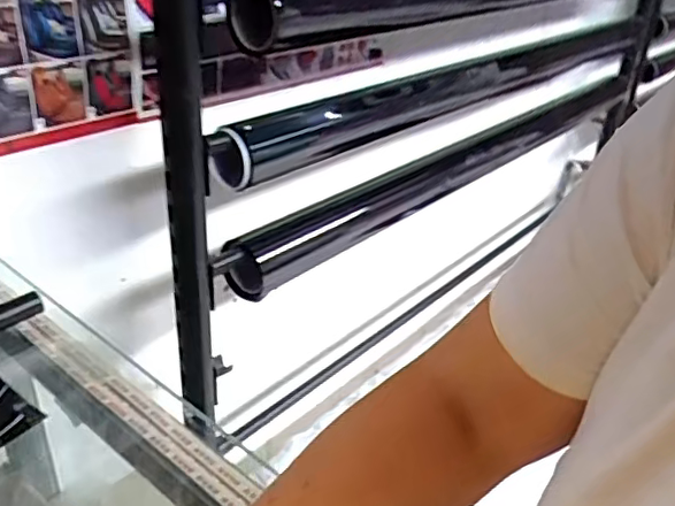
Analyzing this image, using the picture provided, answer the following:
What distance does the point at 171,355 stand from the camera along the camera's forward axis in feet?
3.466

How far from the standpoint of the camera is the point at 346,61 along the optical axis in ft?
3.610

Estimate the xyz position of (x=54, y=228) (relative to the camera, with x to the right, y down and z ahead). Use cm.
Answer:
(-37.5, -3.3, 84.8)

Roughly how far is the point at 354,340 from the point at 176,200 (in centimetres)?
80.7

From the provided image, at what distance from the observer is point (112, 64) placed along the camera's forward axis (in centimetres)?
80.2

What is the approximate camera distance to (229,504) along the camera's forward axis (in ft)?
1.582

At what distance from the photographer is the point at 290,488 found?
0.345 m

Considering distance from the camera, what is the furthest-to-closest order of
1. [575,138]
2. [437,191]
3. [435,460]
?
[575,138], [437,191], [435,460]

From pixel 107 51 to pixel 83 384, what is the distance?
16.84 inches

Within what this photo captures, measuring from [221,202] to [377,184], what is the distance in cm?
28.6

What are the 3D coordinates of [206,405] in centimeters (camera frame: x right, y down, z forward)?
(-19.2, 22.3, 93.3)

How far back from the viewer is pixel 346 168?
120.2cm

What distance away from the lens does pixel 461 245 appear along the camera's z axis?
192.2cm

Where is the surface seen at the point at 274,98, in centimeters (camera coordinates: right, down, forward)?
(-10.2, -25.0, 103.4)

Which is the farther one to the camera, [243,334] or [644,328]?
[243,334]

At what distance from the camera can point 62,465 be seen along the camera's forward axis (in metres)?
0.993

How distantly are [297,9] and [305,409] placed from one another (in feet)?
3.104

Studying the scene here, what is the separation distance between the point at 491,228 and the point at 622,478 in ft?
5.908

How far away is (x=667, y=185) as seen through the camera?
24.3cm

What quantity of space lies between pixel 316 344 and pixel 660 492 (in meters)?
1.215

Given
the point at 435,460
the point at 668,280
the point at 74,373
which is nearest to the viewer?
the point at 668,280

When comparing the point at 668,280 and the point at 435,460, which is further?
the point at 435,460

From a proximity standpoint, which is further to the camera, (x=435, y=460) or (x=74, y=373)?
(x=74, y=373)
